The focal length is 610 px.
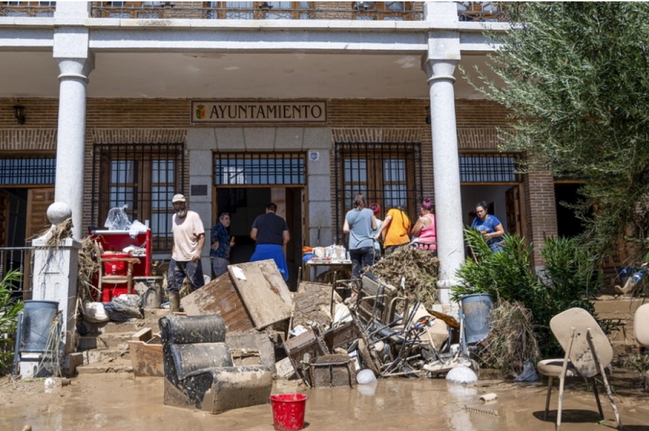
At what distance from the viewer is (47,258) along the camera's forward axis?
7438 millimetres

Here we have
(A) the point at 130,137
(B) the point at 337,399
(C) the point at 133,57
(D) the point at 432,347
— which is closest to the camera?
(B) the point at 337,399

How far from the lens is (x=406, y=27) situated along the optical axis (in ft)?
31.1

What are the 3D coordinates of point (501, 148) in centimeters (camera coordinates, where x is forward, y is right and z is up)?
(675, 197, 75)

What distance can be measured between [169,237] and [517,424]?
8078mm

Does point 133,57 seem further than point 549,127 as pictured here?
Yes

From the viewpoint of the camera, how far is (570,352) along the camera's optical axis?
473 centimetres

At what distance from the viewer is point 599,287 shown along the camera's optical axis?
295 inches

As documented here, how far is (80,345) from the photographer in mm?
7719

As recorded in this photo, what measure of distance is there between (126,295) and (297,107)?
17.1 ft

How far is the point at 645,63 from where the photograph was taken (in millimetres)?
5371

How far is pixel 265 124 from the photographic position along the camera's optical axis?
38.7 ft

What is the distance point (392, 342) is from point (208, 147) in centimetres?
607

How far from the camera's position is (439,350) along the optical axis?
7492 millimetres

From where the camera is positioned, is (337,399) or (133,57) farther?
(133,57)

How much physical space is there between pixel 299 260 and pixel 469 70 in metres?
5.59

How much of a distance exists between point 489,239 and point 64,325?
20.1 feet

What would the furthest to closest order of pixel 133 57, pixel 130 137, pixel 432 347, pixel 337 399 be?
pixel 130 137 → pixel 133 57 → pixel 432 347 → pixel 337 399

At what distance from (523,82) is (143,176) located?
25.4 ft

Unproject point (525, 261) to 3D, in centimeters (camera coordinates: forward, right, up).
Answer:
(770, 255, -59)

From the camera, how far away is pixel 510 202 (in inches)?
501

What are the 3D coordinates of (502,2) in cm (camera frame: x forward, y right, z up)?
(710, 208, 249)

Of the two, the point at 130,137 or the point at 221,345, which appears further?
the point at 130,137
